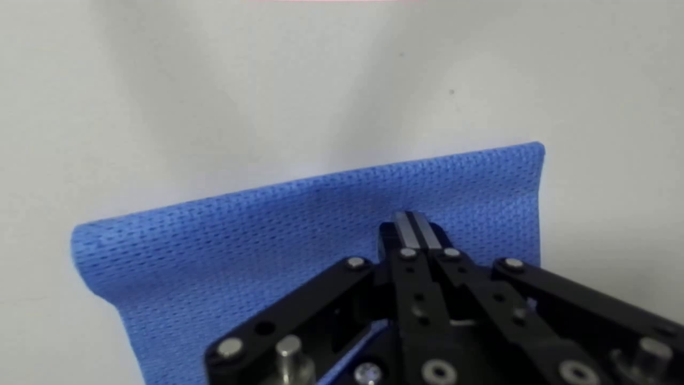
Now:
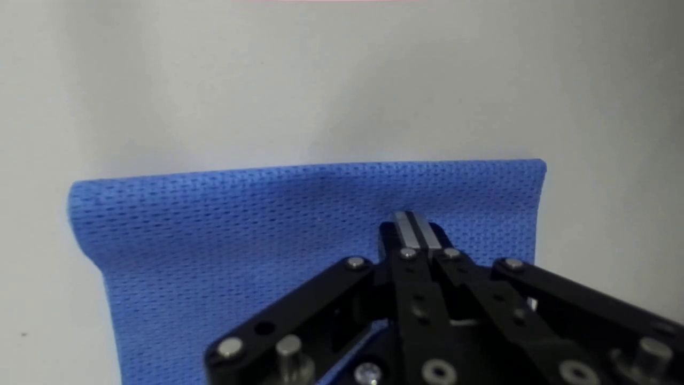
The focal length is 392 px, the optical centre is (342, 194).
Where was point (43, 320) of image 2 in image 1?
hidden
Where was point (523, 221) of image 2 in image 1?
moved
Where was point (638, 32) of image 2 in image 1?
out of view
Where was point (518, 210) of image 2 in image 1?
moved
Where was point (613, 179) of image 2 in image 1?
out of view
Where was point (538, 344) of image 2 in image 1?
on the gripper
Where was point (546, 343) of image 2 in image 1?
on the gripper
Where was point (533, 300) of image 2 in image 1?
on the gripper
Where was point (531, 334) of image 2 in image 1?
on the gripper
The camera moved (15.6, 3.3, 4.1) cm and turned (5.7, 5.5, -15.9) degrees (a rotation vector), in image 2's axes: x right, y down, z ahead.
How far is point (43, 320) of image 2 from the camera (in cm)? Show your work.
Same point in image 1: hidden, so can't triangulate
Depth by eye ≈ 17.0 cm
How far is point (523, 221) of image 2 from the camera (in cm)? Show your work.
Same point in image 1: it moved, so can't triangulate
Depth by eye ≈ 18.2 cm
